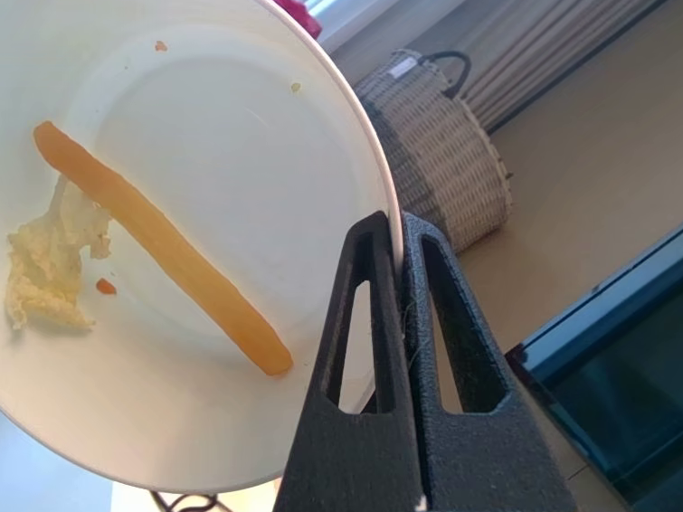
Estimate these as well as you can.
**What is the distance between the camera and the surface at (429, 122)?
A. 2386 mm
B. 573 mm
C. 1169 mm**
C

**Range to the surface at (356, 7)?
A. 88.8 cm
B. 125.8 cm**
B

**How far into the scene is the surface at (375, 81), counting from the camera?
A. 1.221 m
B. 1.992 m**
A

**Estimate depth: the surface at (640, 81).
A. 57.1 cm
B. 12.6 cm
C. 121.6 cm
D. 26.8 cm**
C

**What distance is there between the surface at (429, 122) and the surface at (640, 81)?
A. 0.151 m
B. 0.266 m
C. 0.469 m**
C

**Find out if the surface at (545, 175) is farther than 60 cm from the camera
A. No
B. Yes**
B

